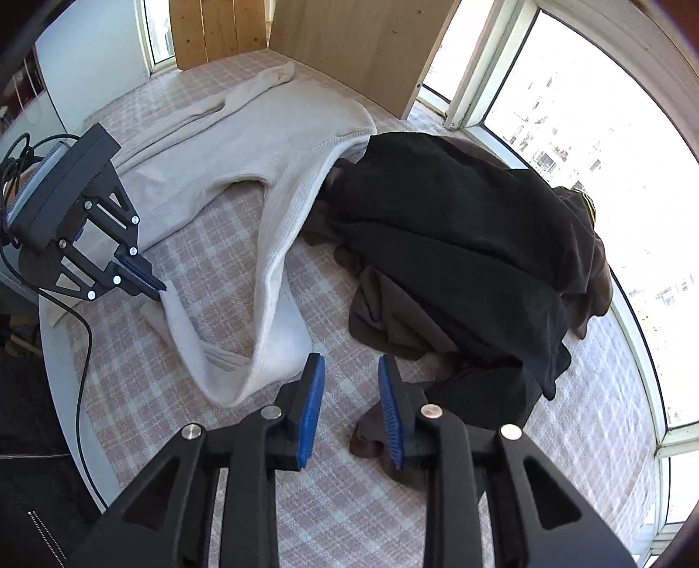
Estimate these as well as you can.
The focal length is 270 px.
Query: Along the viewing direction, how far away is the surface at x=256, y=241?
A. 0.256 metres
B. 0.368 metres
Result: A. 0.256 metres
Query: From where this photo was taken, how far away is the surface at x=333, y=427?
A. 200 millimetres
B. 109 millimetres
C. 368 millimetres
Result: A. 200 millimetres
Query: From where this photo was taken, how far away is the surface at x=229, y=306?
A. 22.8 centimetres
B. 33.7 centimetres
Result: A. 22.8 centimetres
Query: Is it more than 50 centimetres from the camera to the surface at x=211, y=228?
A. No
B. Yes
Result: A. No
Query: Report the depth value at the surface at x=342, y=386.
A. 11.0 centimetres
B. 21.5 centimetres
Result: B. 21.5 centimetres
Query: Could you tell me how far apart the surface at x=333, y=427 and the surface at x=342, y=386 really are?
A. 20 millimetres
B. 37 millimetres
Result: B. 37 millimetres
